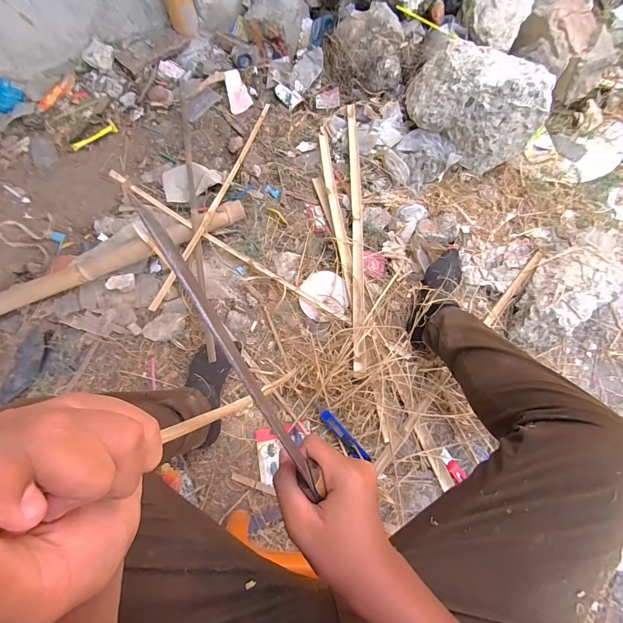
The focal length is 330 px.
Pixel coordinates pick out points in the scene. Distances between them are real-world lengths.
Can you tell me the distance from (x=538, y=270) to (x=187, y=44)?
1.227 metres

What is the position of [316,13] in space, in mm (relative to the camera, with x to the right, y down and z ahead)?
(17, -934, 1041)

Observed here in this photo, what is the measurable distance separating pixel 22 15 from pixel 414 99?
3.513 feet

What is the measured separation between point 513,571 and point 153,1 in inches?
60.42

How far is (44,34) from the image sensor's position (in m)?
0.931

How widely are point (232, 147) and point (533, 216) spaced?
2.804 ft

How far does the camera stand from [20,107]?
39.99 inches

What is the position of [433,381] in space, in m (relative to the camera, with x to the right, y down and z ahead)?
(0.269, 0.155, 0.732)

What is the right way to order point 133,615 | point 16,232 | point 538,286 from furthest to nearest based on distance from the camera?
point 16,232, point 538,286, point 133,615

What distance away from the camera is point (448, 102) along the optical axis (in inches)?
32.77

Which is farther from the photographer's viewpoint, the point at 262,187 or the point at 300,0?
the point at 300,0

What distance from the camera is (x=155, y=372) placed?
0.748m

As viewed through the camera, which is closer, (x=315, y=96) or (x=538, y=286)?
(x=538, y=286)

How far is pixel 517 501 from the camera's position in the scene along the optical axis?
366mm

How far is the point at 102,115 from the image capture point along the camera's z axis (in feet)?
3.273

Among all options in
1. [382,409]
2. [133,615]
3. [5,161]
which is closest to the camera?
[133,615]

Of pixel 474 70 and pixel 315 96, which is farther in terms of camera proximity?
pixel 315 96

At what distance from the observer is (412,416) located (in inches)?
27.69

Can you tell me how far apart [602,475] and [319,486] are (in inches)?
12.13

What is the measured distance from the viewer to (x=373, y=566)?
26.6 cm

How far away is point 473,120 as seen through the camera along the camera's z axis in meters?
0.826

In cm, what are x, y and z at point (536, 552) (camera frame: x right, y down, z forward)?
(22.9, 24.6, 33.8)

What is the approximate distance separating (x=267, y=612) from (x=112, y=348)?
646 millimetres
